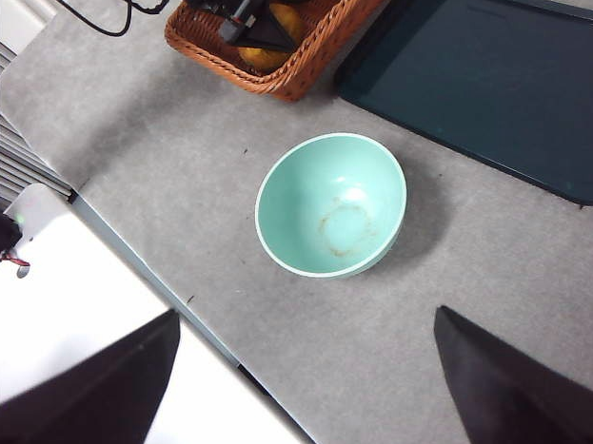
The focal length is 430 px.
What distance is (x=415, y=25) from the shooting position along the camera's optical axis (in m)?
0.42

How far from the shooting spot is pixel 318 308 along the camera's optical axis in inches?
14.03

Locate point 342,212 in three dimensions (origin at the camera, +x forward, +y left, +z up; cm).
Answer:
(37.7, -4.0, 0.8)

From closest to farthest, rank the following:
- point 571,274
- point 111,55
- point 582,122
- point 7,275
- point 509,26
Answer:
point 571,274, point 582,122, point 509,26, point 7,275, point 111,55

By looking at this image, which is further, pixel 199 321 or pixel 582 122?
pixel 199 321

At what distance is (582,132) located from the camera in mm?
324

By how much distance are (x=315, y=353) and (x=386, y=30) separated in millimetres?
322

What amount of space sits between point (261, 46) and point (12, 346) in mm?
404

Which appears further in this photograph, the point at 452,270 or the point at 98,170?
the point at 98,170

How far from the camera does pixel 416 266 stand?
0.34 m

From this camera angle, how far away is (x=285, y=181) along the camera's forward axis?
0.36 m

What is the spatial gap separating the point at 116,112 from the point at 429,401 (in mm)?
484

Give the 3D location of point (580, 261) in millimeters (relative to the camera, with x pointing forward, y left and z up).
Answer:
(296, -198, -28)

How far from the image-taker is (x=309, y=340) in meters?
0.35

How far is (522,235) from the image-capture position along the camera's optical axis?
317mm

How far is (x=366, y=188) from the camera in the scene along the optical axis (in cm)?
36.7

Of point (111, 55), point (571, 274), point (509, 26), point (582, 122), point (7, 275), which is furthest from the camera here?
point (111, 55)

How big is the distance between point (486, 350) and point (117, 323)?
15.70 inches

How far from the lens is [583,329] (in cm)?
28.1

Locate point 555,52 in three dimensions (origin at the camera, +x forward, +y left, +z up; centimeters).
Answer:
(35.7, -21.8, 14.3)

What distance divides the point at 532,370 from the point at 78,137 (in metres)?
0.59

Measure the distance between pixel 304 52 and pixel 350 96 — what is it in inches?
2.59
